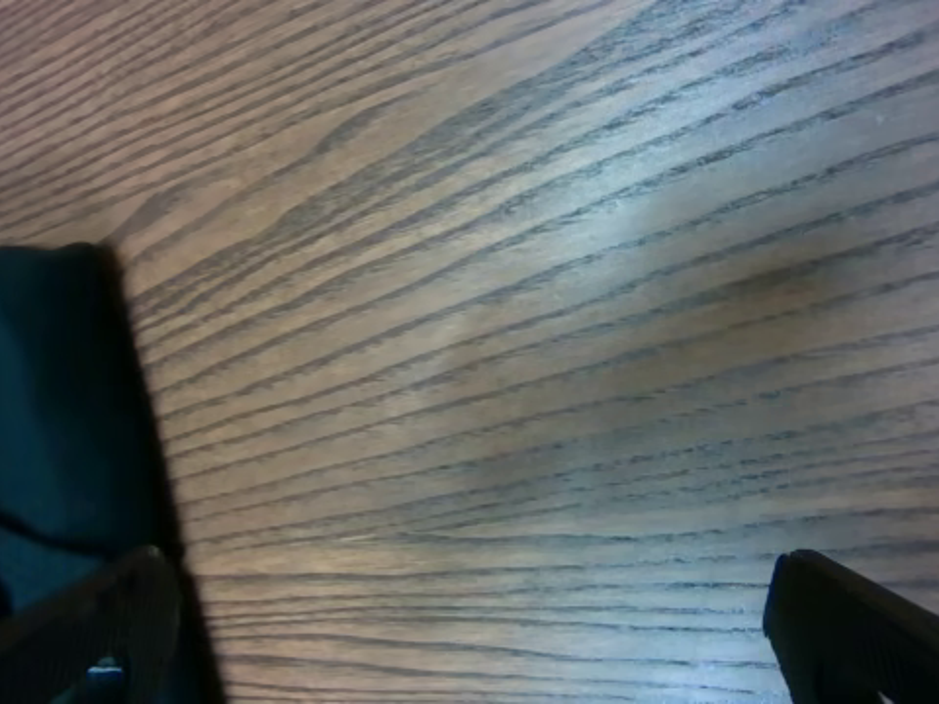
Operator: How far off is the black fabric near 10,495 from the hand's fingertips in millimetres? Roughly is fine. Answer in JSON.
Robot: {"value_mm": 180}
